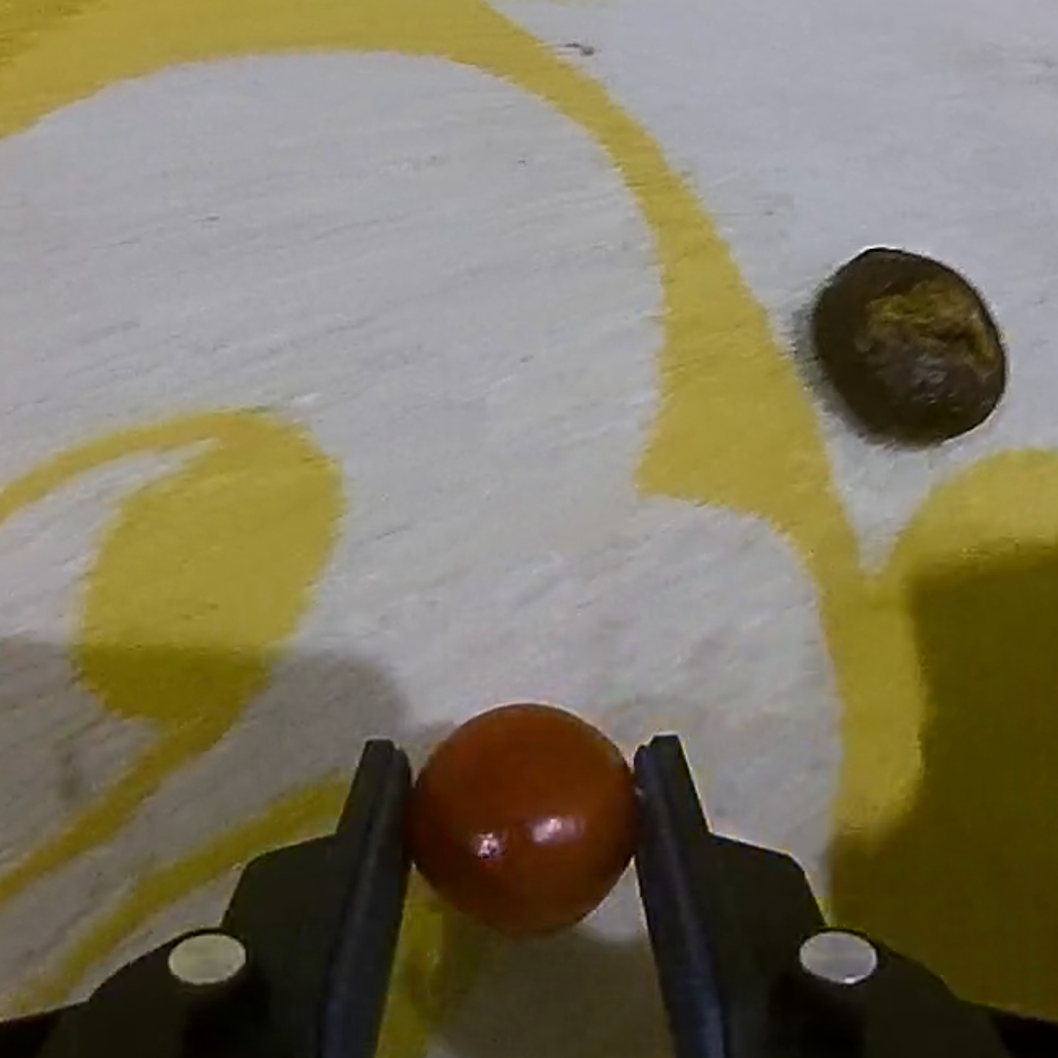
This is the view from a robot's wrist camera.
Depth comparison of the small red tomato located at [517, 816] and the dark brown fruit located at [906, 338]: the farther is the dark brown fruit.
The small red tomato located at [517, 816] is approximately 25 millimeters in width.
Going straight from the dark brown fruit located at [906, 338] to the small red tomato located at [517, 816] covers 120 millimeters.
